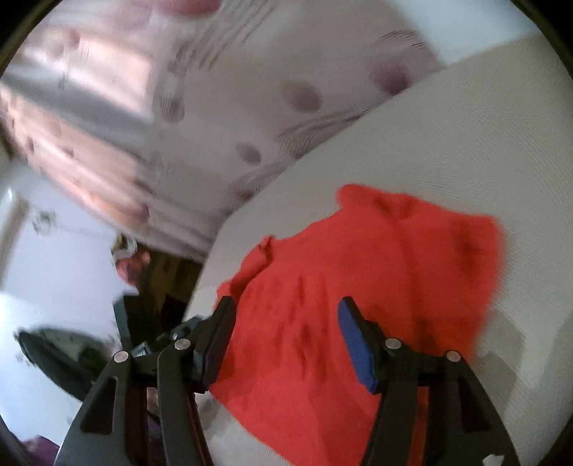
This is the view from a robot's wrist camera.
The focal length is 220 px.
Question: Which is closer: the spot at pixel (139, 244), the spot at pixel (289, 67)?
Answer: the spot at pixel (289, 67)

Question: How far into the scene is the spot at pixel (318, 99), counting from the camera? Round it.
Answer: 32 centimeters

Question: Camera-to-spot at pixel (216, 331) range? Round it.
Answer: 9 centimeters

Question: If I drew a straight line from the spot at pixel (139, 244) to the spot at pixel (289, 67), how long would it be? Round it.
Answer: 131 centimeters

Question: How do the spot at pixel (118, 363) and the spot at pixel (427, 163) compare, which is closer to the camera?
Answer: the spot at pixel (118, 363)

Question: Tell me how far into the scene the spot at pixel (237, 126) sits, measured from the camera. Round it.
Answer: 44 centimeters

